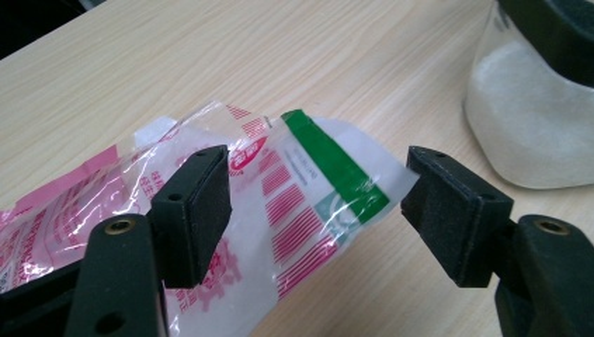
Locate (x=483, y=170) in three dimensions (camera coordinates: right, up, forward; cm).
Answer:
(9.7, -0.1, 15.7)

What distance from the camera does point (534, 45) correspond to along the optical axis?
10.0 centimetres

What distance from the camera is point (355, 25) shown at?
0.816 feet

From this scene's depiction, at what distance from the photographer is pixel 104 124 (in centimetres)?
24.5

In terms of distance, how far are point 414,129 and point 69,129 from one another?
26.9cm

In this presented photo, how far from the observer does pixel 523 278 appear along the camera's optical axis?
61 millimetres

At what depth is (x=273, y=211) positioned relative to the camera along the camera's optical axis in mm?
112

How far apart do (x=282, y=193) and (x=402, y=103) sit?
11.9cm

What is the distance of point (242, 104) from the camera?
22.4 centimetres

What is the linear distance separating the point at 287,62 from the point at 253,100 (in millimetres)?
45

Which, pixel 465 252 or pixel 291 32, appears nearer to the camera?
pixel 465 252

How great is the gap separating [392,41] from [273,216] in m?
0.183

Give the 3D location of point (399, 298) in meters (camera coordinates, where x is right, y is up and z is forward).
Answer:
(0.045, -0.057, 0.133)

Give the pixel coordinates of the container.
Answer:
(534,120)

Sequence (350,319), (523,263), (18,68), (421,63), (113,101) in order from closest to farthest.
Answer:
(523,263), (350,319), (421,63), (113,101), (18,68)

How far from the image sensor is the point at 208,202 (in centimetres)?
8.0

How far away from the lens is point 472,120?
163 millimetres

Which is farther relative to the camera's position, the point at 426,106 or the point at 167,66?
the point at 167,66
